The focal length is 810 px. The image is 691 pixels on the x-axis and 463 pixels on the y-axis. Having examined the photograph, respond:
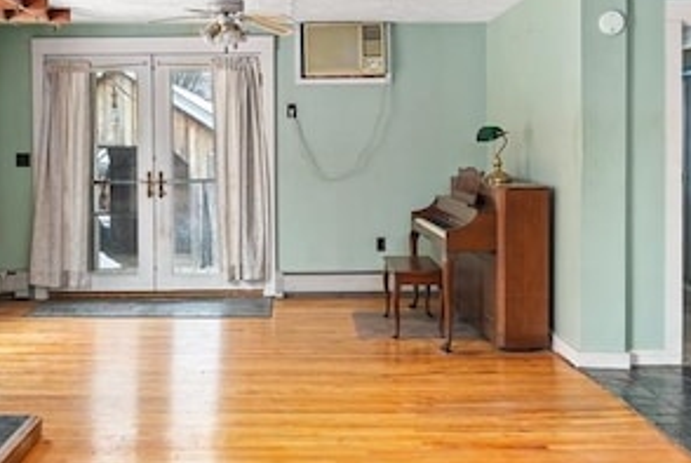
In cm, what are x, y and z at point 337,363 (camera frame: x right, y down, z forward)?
(-6, 74, 465)

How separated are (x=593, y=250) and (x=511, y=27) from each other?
208 centimetres

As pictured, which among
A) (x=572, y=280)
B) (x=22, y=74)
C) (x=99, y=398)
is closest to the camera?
(x=99, y=398)

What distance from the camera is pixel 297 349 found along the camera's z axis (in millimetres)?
4978

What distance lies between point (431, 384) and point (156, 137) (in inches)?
138

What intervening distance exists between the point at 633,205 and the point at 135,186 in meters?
3.96

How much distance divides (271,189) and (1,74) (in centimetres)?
243

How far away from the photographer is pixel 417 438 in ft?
11.4

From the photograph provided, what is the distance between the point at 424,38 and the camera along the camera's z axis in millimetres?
6667

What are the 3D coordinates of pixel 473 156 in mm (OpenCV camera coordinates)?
(1049, -632, 6743)

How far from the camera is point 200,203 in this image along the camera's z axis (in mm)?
6757

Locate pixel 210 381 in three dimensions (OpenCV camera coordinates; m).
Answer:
(-0.71, 0.78, 4.26)

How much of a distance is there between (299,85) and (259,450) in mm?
3939

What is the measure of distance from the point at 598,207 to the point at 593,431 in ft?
4.66

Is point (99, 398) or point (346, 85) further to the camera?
point (346, 85)

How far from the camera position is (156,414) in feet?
12.2

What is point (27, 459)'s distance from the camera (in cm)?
316

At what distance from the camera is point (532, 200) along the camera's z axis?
4904 millimetres

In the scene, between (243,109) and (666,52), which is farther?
(243,109)

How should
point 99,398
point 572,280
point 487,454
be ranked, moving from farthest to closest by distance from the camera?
point 572,280, point 99,398, point 487,454

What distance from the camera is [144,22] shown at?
6.27 meters

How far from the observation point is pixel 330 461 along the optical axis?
10.5ft
